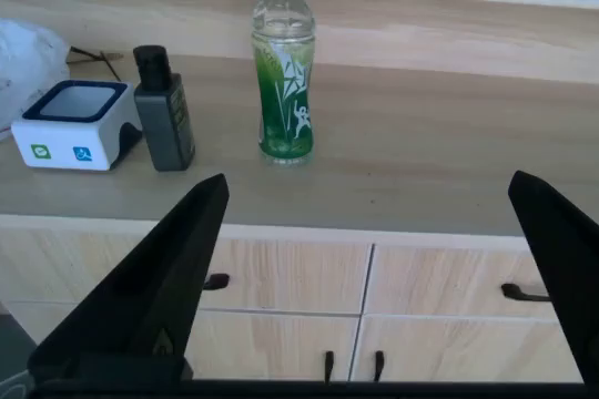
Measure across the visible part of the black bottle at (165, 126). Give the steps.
True span ~ 13.5 cm
Edge pixels: (148, 46), (175, 170)
Span in pixels = sqrt((175 - 148)**2 + (170 - 46)**2) = 127 px
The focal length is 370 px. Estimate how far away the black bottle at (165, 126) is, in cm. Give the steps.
Depth = focal length * true span / span in pixels = 370 * 13.5 / 127 = 39.3 cm
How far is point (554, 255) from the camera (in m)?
0.099
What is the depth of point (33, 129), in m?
0.391
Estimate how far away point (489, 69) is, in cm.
76.2
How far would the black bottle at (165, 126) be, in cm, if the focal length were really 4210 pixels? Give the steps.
Depth = focal length * true span / span in pixels = 4210 * 13.5 / 127 = 447.5 cm
